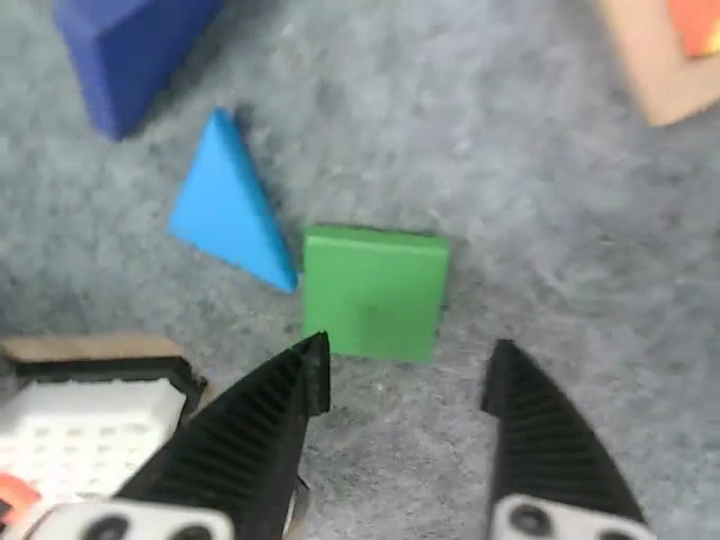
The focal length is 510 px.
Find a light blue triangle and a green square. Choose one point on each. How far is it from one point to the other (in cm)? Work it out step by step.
Light blue triangle: pixel (231, 207), depth ≈ 12.1 cm
Green square: pixel (374, 293), depth ≈ 13.1 cm
Offset across the image ≈ 4.0 cm
Depth offset = 13.1 − 12.1 = 1.0 cm
Total distance = √(offset across the image² + depth offset²) = √(4.0² + 1.0²) = 4.1 cm
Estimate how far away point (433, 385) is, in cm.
15.5
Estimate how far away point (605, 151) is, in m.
0.117
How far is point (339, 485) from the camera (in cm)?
18.1
